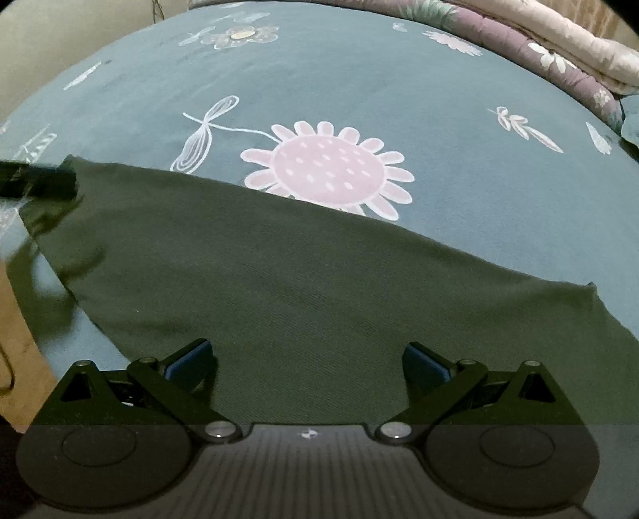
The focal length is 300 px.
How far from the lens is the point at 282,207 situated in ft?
0.651

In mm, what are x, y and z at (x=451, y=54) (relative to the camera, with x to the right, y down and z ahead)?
(279, -439, 421)

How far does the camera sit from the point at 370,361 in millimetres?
151

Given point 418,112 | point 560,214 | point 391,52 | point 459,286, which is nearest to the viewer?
point 459,286

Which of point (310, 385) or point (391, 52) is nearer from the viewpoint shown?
point (310, 385)

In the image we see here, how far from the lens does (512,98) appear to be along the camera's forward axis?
342 mm

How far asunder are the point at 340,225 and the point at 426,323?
8.2 cm

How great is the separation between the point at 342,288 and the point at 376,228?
4.8 centimetres

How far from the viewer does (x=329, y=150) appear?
0.245 meters

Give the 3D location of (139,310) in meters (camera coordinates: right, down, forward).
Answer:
(-0.107, 0.022, 0.165)

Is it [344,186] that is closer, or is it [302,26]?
[344,186]

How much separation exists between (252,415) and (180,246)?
0.119 m

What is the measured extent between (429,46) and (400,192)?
48.1 cm

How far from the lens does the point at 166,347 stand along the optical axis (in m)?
0.154

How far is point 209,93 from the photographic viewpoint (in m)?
0.307

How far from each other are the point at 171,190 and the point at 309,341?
6.38 inches

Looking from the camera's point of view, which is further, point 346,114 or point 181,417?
point 346,114

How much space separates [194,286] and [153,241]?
5.4 cm

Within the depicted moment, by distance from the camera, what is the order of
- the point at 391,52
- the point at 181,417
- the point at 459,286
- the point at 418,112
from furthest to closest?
1. the point at 391,52
2. the point at 418,112
3. the point at 459,286
4. the point at 181,417

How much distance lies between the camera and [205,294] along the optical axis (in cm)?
16.9

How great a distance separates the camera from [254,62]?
1.161 ft

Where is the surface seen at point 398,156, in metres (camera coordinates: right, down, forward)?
(0.079, -0.107, 0.244)

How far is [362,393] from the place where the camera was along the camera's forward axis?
0.469 ft
